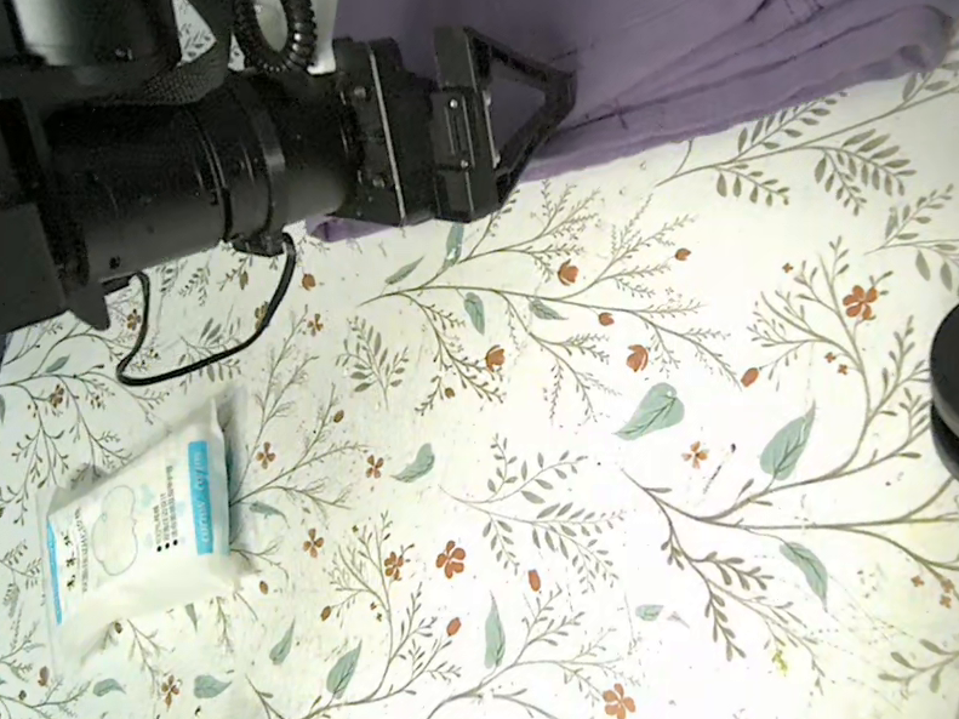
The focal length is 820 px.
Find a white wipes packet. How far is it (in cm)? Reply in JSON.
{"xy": [143, 531], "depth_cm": 45.6}
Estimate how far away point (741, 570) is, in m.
0.33
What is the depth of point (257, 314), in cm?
49.2
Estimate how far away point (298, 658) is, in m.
0.43
